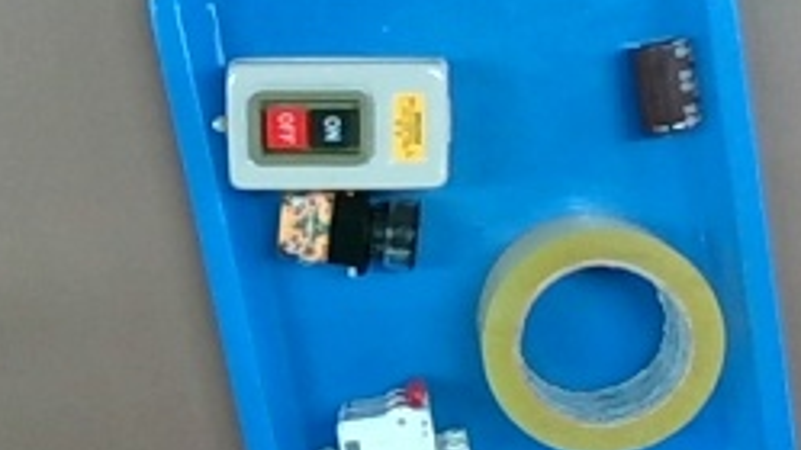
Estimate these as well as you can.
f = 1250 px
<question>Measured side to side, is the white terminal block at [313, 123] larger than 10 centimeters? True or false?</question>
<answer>False</answer>
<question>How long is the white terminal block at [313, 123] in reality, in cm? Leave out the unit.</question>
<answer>9.8</answer>
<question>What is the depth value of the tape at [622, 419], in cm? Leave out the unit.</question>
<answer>59.3</answer>
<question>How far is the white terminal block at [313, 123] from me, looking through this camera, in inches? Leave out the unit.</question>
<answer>21.8</answer>
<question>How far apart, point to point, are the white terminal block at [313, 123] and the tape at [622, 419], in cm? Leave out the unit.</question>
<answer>20.2</answer>
